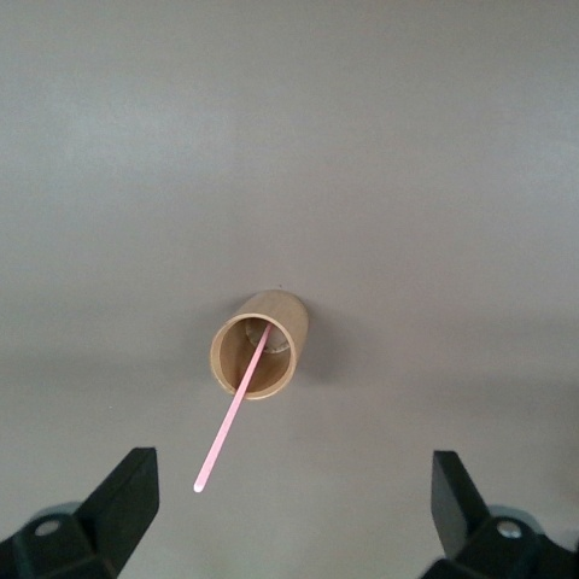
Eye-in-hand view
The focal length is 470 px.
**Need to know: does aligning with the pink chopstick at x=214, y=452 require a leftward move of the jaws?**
yep

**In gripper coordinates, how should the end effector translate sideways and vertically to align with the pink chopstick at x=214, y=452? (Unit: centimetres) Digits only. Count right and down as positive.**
-8.0, 9.2

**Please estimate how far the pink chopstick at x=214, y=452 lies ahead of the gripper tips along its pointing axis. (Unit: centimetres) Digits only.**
19.7

